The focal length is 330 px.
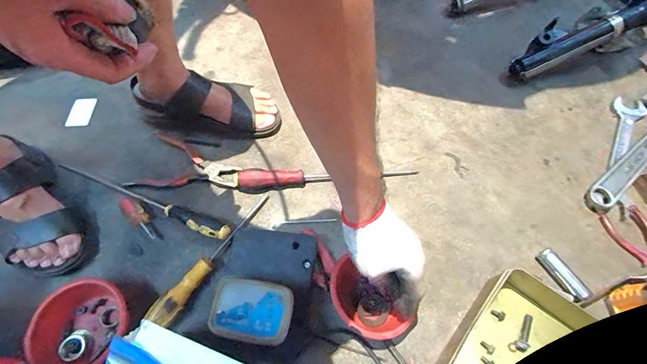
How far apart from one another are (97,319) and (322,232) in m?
0.340

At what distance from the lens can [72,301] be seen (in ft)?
1.444

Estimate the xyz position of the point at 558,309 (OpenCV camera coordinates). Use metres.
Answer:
(0.324, 0.175, 0.457)

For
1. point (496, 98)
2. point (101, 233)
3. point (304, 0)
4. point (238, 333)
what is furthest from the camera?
point (496, 98)

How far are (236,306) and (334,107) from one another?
28.8 cm

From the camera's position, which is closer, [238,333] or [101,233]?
[238,333]

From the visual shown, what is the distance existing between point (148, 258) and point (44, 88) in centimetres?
44.9

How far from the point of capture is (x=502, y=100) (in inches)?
26.97

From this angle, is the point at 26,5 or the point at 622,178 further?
the point at 622,178

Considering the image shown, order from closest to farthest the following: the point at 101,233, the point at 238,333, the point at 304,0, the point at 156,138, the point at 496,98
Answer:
1. the point at 304,0
2. the point at 238,333
3. the point at 101,233
4. the point at 156,138
5. the point at 496,98

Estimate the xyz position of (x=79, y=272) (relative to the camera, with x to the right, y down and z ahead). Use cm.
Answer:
(-37.4, 13.9, 50.8)

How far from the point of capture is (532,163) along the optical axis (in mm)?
607

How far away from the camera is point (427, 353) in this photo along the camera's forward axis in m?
0.454

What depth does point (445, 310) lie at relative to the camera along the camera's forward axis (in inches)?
18.85

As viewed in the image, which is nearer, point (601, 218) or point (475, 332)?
point (475, 332)

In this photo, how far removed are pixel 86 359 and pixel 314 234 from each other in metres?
0.344

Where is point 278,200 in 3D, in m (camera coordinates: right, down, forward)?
(-0.077, 0.032, 0.562)

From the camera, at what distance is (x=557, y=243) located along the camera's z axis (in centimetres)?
53.1

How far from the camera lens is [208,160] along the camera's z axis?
0.591 metres

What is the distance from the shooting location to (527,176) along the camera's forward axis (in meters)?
0.594

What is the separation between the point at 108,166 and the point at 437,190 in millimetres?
583

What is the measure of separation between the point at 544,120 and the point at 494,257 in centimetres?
32.5

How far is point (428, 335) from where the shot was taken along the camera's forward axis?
0.464m
